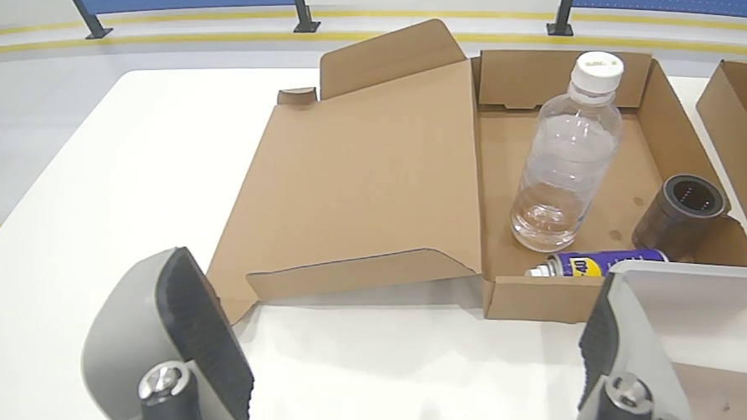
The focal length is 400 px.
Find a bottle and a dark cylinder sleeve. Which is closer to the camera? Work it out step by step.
Bottle: pixel (577, 136), depth ≈ 28.2 cm
Dark cylinder sleeve: pixel (688, 204), depth ≈ 34.8 cm
Compare the depths: 28.2 < 34.8
Closer: bottle
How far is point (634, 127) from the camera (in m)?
0.485
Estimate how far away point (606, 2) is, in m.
2.066
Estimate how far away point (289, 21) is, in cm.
239.6
